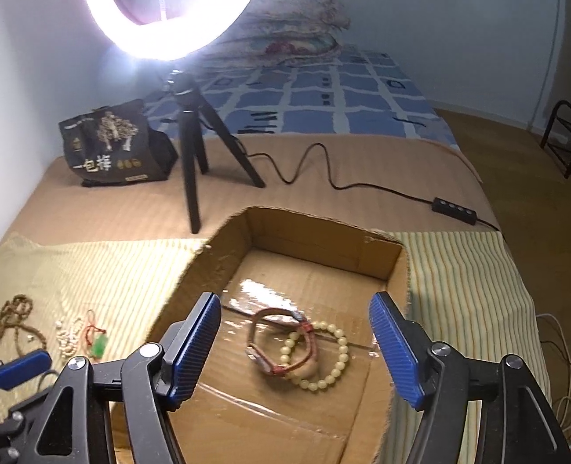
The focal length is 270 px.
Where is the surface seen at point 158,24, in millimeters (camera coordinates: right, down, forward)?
(-135, -213, 196)

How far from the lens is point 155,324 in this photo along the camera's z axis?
187 mm

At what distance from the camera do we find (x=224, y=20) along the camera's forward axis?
17.7 centimetres

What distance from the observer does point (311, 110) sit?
1.963 feet

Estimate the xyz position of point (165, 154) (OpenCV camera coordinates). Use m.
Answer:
(-0.206, -0.131, 0.420)

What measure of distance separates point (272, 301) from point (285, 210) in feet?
0.288

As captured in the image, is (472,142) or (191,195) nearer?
(191,195)

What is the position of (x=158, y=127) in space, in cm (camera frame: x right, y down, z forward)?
(-33.3, -27.1, 61.5)

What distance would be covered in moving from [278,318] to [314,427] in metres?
0.107

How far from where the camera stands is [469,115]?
1278mm

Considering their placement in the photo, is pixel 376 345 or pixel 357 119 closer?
pixel 376 345

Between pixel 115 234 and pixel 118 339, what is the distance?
0.570 feet

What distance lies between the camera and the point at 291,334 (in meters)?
0.228

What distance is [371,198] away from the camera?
358 millimetres

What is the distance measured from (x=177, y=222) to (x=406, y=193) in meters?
0.328

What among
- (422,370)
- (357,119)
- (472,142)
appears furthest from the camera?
(472,142)

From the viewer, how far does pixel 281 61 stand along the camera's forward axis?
88.8 centimetres

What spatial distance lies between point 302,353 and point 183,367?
16.9cm

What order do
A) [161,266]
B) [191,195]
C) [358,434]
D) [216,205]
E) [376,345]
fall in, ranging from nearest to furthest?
[358,434], [376,345], [161,266], [191,195], [216,205]

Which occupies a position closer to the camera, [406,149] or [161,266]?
[161,266]

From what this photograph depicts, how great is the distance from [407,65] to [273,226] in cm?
146.8

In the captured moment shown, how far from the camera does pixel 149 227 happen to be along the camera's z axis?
35.2 centimetres

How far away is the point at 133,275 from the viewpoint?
0.968ft
